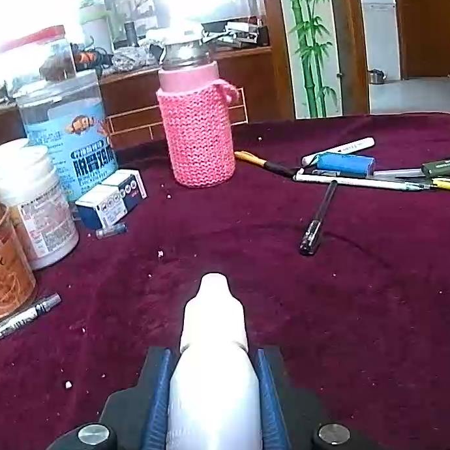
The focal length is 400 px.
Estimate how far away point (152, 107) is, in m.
1.118
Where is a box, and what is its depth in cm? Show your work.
Position in the image: (107, 203)
Edge pixels: (100, 182), (123, 216)
Size in the image = √((123 − 100)² + (216 − 182)²) = 41 px
Actual size ≈ 4.6 cm
Depth = focal length × actual size / size in the image = 400 × 4.6 / 41 = 44.9 cm
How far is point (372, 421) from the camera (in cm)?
19.1
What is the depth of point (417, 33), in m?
3.872
